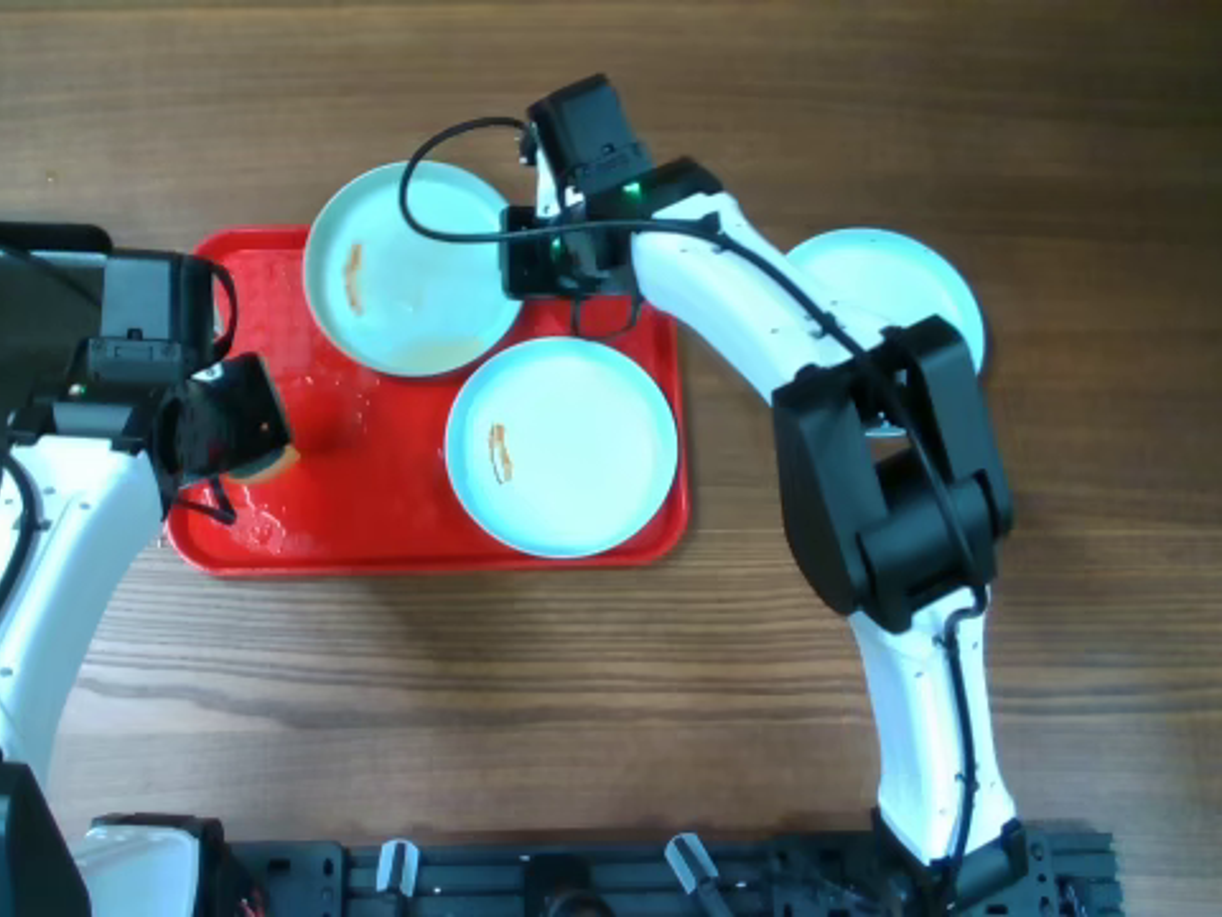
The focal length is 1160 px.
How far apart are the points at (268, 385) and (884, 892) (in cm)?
50.2
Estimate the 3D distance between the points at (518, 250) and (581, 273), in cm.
6.1
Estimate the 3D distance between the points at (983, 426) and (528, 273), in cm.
39.5
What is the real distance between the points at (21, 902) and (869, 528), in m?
0.39
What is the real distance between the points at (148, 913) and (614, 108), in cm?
54.9
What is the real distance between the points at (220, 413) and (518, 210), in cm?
28.6
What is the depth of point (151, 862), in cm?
62.3
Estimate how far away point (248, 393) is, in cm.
74.8
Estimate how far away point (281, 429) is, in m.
0.75
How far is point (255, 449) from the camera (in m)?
0.75
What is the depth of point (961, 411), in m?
0.54
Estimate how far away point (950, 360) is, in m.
0.54
